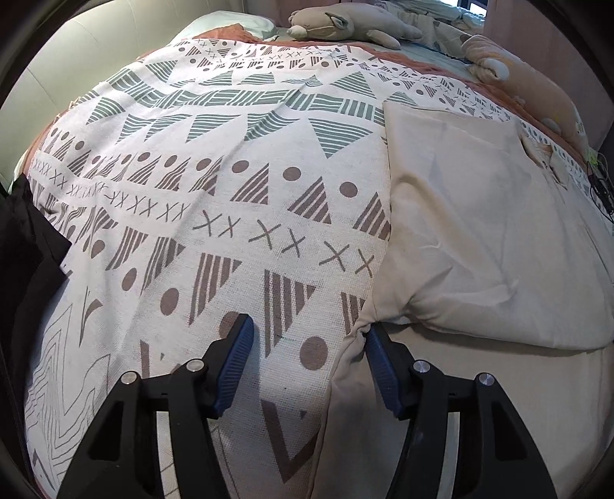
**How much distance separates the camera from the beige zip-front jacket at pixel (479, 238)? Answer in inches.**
5.7 inches

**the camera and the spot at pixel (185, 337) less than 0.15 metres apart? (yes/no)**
yes

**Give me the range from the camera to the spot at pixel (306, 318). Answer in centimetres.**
11.8 centimetres

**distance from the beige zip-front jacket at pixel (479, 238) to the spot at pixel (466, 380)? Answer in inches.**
4.8 inches

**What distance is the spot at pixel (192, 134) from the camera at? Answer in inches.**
8.6 inches

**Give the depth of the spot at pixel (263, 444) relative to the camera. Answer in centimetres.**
8.3 centimetres

